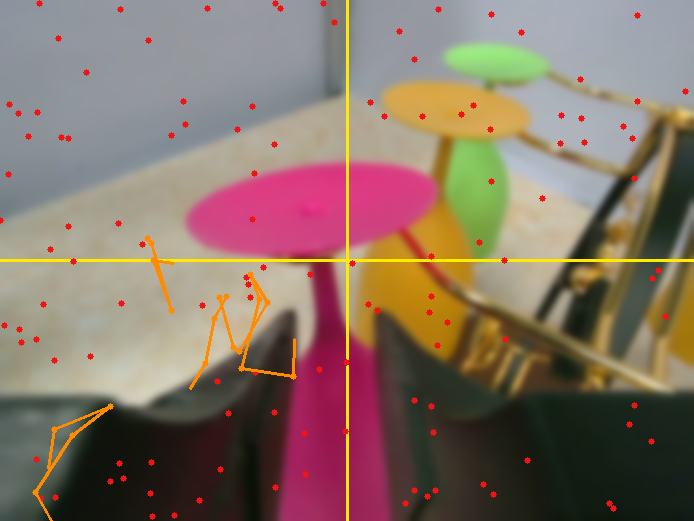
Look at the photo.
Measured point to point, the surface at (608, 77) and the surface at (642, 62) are 3.9 cm apart.
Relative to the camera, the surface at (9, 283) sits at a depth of 47.5 cm.
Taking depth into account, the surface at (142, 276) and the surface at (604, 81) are 63.8 cm apart.
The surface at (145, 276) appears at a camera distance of 49.1 cm.
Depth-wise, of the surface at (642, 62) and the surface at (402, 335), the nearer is the surface at (402, 335).
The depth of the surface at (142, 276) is 49.1 cm.
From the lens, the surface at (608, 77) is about 55.4 cm away.
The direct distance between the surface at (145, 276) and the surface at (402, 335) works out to 44.8 cm.
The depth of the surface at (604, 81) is 55.9 cm.
